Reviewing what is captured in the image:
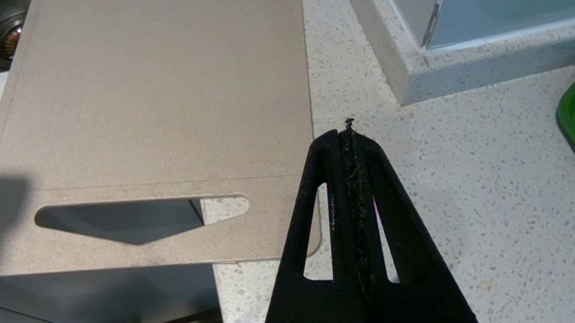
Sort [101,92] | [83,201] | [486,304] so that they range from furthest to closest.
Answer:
[101,92] → [83,201] → [486,304]

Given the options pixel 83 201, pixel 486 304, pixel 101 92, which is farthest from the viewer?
pixel 101 92

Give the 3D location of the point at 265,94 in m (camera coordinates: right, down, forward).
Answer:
(-0.016, -0.051, 0.343)

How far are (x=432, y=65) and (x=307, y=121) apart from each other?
9.9 cm

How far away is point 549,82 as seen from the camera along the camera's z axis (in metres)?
0.347

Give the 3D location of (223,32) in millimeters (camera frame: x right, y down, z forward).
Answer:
(-54, -108, 373)

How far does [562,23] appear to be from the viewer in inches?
12.83

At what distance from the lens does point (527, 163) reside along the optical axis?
31.5cm

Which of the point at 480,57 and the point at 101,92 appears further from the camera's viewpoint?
the point at 101,92

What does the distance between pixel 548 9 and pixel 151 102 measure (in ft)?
0.984

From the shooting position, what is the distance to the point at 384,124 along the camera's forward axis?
13.04 inches

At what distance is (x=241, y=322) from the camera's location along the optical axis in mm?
280

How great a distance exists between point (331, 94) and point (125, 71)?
6.54 inches

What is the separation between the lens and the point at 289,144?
32.4cm

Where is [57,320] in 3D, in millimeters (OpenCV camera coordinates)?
(-385, 267, 752)

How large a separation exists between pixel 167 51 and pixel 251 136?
109 millimetres

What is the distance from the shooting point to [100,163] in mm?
326

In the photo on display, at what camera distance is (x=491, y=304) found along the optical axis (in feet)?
0.890

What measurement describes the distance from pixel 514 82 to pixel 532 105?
0.023 m

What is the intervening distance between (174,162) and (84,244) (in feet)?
0.265

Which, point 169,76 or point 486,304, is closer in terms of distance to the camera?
point 486,304

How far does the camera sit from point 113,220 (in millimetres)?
319
